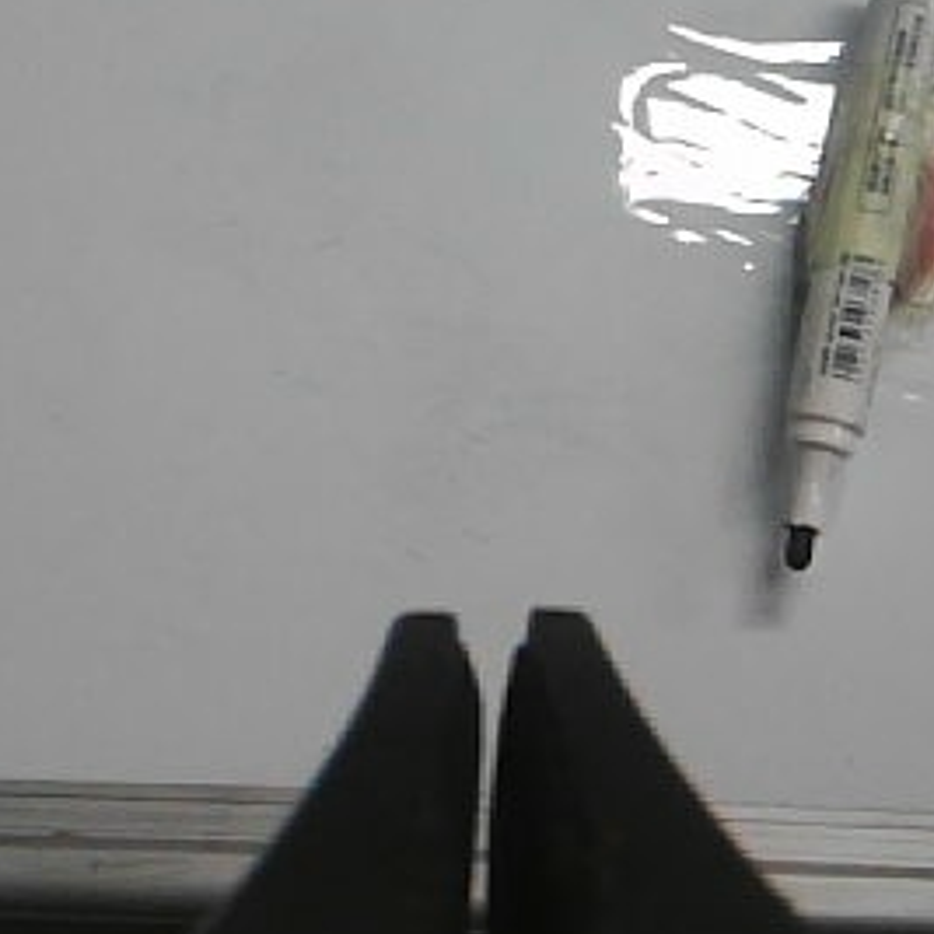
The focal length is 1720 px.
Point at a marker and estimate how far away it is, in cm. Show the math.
Location: (876, 141)
Edges: (810, 211), (906, 233)
Size in pixels = sqrt((906 - 810)^2 + (233 - 211)^2) = 98 px
True size ≈ 1.9 cm
Depth = focal length * true size / size in pixels = 1720 * 1.9 / 98 = 33.3 cm
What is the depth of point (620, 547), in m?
0.318
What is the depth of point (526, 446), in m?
0.325
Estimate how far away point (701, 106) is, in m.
0.354
